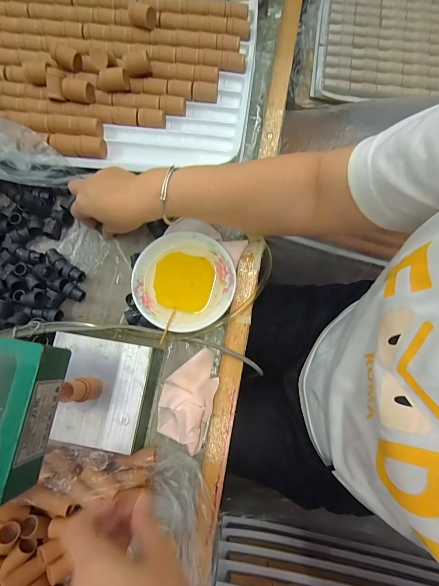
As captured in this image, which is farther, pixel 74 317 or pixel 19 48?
pixel 19 48

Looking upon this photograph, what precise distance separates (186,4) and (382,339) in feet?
1.861

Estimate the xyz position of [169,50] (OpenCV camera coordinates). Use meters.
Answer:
(-0.073, -0.349, 0.464)

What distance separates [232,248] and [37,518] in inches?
15.62

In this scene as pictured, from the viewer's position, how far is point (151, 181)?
1.130ft

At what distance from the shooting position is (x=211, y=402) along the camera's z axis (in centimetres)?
37.3

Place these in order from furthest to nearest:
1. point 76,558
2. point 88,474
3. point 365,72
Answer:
1. point 365,72
2. point 88,474
3. point 76,558

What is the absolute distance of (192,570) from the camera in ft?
0.959

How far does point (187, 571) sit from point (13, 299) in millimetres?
387

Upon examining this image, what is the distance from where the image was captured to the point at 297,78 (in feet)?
2.499

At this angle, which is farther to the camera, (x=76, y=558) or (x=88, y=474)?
(x=88, y=474)

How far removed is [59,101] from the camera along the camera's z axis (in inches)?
17.05

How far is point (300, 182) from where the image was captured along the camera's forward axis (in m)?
0.325

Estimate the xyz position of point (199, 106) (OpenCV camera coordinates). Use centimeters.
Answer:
(-2.9, -26.5, 45.4)

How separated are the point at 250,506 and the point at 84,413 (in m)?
0.424

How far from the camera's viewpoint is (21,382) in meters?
0.173

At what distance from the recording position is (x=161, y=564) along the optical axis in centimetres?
19.3

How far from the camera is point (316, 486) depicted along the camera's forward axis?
15.20 inches

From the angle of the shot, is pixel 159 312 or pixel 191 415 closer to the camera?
pixel 191 415

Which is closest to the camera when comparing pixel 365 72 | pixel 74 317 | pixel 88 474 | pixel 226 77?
pixel 88 474

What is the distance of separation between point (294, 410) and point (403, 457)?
236mm

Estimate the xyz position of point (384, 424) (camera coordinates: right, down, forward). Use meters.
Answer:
(0.128, 0.104, 0.220)

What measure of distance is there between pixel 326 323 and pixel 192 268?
0.224 metres
